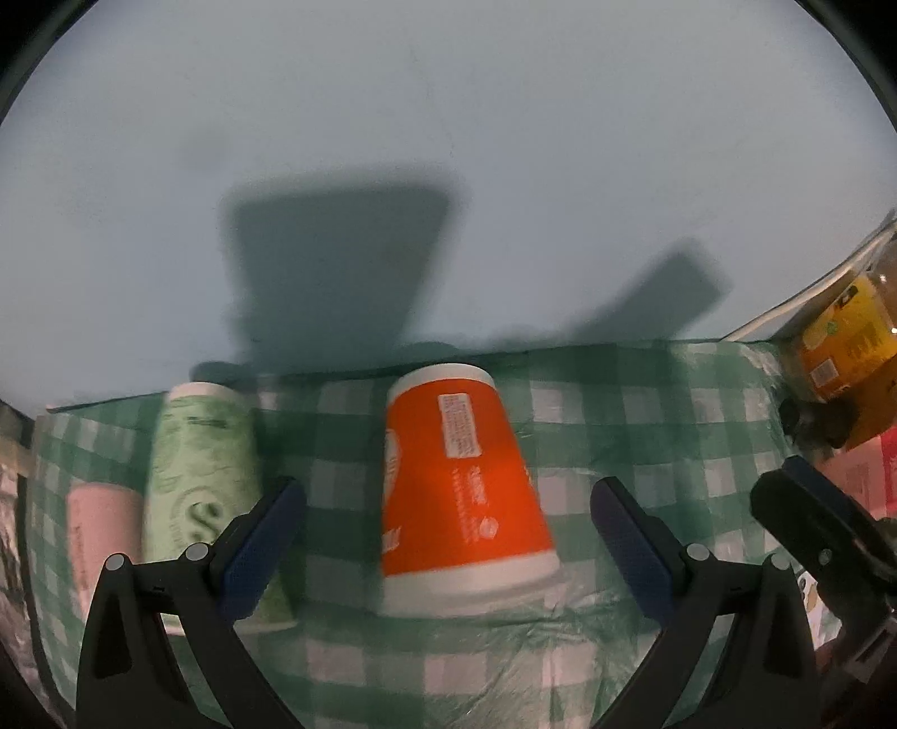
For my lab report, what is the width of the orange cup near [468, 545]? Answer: Looks like 6.5cm.
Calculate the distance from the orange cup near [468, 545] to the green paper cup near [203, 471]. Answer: approx 12.6cm
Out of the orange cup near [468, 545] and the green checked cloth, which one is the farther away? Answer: The green checked cloth, by depth.
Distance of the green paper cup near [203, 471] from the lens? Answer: The camera is 13.1cm from the green paper cup near [203, 471].
